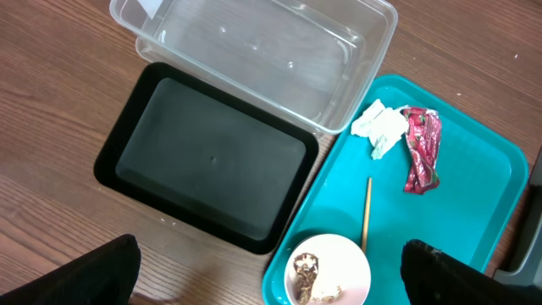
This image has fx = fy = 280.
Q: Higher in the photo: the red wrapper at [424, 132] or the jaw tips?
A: the red wrapper at [424, 132]
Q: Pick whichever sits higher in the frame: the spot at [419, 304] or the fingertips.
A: the fingertips
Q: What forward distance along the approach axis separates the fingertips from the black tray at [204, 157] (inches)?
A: 11.7 in
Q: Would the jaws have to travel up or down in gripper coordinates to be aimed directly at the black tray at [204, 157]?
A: down
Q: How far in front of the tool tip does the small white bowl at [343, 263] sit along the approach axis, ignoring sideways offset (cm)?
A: 21.8 cm
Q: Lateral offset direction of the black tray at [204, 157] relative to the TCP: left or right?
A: left
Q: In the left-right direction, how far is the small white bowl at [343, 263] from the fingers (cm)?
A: 10.5 cm right
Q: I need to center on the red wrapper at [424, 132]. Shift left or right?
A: right
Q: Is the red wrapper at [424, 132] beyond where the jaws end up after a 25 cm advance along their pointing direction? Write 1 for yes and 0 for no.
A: 1
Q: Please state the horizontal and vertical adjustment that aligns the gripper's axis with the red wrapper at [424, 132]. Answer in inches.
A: 9.3 in right, then 3.3 in down
